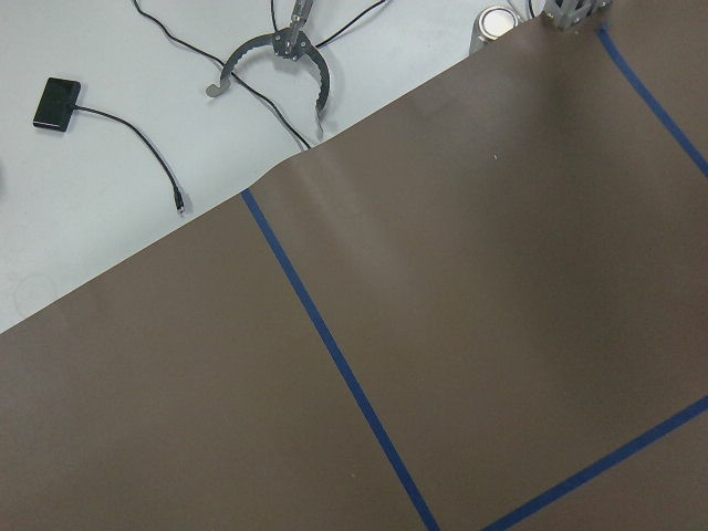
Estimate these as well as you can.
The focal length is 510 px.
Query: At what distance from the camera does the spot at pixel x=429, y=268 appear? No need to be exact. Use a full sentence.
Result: The z-distance from the camera to the spot at pixel x=429, y=268 is 50 centimeters.
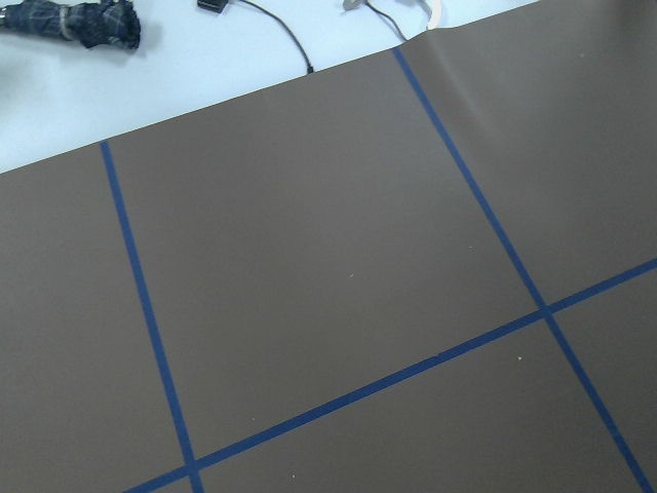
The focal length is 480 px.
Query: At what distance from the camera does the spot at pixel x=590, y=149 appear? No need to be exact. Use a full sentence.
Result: The z-distance from the camera to the spot at pixel x=590, y=149 is 60 centimeters.
